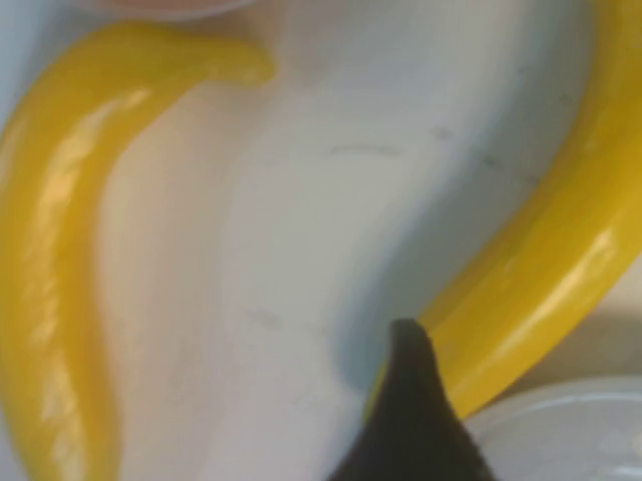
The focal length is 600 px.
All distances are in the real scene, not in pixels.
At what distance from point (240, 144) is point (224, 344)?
75mm

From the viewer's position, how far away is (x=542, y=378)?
8.27 inches

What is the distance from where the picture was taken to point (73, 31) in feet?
0.706

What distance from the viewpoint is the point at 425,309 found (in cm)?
20.8

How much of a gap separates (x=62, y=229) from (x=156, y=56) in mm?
70

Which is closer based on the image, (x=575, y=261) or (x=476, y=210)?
(x=575, y=261)

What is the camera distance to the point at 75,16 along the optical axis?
21.4cm

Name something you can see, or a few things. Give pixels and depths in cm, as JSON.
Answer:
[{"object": "banana", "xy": [542, 272], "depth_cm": 17.9}]

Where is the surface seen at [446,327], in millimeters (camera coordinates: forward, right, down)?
(193, 43, 26)

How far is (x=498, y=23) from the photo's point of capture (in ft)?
0.630

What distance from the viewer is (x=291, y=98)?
0.206 metres

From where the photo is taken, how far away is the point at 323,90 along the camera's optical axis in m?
0.204

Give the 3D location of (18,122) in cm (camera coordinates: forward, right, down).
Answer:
(20.5, -9.9, -4.2)

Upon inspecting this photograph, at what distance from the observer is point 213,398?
9.16 inches

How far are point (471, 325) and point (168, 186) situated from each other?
0.381 ft

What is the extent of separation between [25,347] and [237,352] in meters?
0.074

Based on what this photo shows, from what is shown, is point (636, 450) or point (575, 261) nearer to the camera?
point (575, 261)
